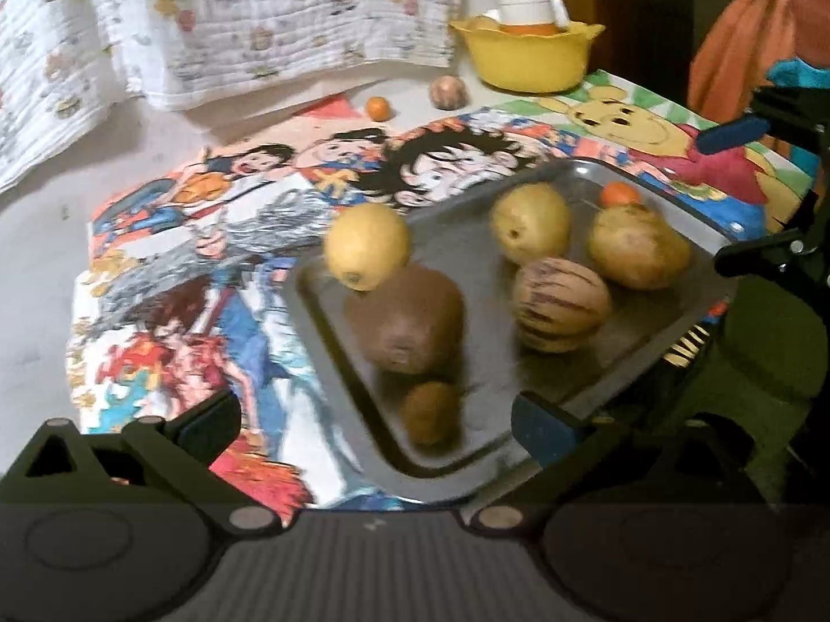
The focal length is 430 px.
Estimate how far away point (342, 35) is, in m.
0.480
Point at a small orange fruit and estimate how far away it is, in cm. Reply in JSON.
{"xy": [612, 190], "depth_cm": 28.2}
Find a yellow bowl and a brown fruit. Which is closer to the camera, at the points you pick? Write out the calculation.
Yellow bowl: pixel (526, 63), depth ≈ 47.3 cm
Brown fruit: pixel (408, 324), depth ≈ 20.1 cm
Depths: 20.1 < 47.3
Closer to the camera: brown fruit
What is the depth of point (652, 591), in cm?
3.3
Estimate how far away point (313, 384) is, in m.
0.238
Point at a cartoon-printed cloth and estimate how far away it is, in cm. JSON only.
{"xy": [138, 4], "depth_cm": 30.7}
